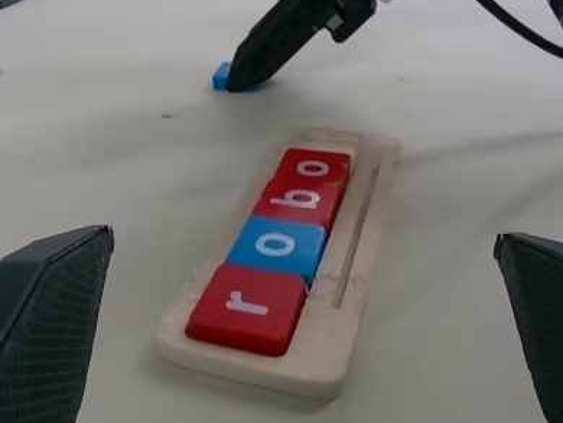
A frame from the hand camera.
Okay, the point at column 19, row 360 versus the point at column 451, row 176: which one's closer to the camera? The point at column 19, row 360 is closer.
Distance from camera: which is greater, the point at column 247, row 303 or the point at column 244, row 211? The point at column 244, row 211 is further away.
please estimate depth for the point at column 231, row 377
Give it in millimetres. 192 mm from the camera.
